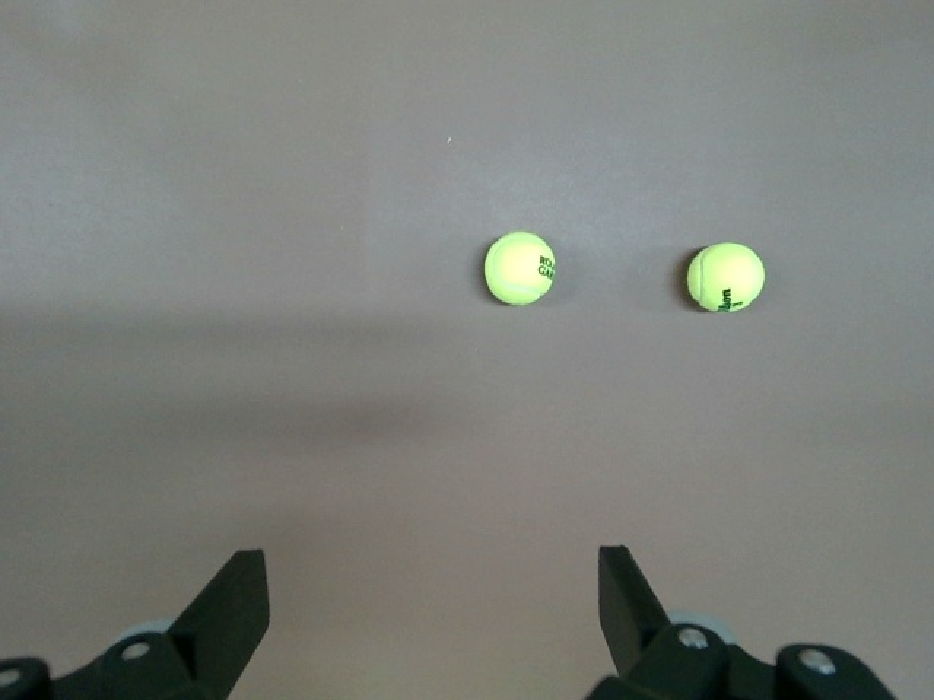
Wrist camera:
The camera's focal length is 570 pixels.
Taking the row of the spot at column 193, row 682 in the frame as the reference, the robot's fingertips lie above it.
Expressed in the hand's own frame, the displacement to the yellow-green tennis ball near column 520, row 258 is 60 millimeters right, 103 millimeters up and 364 millimeters forward.
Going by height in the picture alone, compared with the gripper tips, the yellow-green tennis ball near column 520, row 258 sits higher.
